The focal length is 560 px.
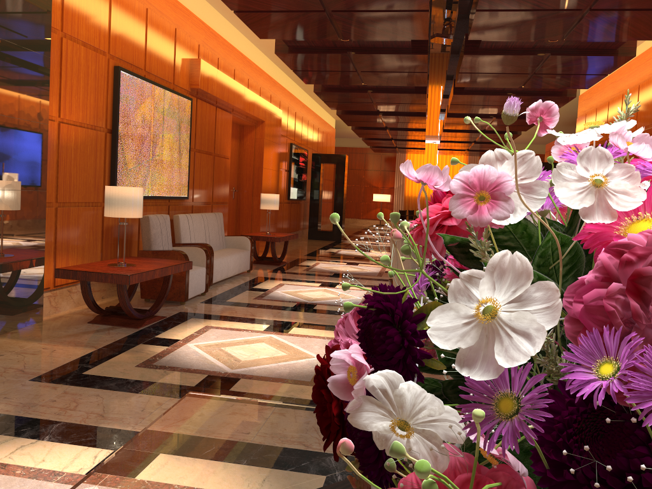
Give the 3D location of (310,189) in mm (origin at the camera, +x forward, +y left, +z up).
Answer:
(16311, 451, 940)

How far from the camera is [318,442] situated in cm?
122

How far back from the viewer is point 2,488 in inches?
92.2

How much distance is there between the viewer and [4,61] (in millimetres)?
4510

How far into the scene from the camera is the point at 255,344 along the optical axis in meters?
4.75

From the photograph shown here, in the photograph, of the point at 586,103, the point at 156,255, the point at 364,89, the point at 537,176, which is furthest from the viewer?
the point at 586,103

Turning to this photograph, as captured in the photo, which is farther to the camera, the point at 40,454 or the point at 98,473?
the point at 40,454

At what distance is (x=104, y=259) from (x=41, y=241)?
1.17 metres

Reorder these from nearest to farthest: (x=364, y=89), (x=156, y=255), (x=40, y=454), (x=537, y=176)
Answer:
(x=537, y=176) < (x=40, y=454) < (x=156, y=255) < (x=364, y=89)

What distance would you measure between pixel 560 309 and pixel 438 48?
432 inches

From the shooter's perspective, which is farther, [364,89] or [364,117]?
[364,117]

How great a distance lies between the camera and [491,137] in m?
16.9

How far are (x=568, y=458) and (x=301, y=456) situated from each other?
0.87 m

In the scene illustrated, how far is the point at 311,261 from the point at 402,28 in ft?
17.9

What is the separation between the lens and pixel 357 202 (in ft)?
91.1

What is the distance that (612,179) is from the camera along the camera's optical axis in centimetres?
43

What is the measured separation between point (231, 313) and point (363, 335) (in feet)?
18.3

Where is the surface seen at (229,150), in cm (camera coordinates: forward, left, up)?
(993, 170, 126)

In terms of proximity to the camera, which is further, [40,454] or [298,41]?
[298,41]

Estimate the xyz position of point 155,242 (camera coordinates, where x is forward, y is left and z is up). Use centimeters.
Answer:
(636, 192, -24)

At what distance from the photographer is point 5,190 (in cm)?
462

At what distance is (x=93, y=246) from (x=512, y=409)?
6.21 metres

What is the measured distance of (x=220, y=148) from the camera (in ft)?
31.2
